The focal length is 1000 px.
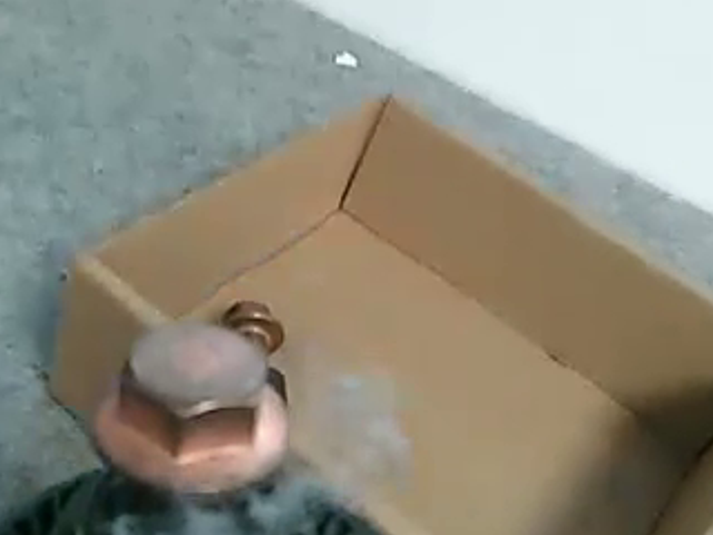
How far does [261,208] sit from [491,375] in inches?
3.68

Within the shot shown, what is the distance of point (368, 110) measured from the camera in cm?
34.0

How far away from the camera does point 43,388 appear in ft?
0.887

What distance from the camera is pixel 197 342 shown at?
0.334 ft

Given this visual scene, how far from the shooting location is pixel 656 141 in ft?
1.484

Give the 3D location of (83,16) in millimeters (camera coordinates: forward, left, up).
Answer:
(418, 115, 106)

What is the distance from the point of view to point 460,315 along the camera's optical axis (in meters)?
0.351

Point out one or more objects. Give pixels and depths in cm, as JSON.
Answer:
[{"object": "cardboard box", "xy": [174, 264], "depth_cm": 28.2}, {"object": "copper bolt", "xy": [199, 397], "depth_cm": 9.6}]

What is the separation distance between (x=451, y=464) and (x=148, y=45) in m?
0.224

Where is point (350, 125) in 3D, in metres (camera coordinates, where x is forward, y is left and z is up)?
(0.337, 0.002, 0.047)

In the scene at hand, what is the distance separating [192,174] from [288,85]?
0.087 m

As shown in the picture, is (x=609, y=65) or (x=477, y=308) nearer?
(x=477, y=308)

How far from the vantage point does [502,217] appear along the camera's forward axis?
13.35 inches

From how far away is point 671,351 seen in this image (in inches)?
12.84

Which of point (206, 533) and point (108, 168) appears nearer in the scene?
point (206, 533)

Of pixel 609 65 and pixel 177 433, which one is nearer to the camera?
pixel 177 433

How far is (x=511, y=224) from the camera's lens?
33.8 cm

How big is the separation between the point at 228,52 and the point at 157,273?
0.187 m
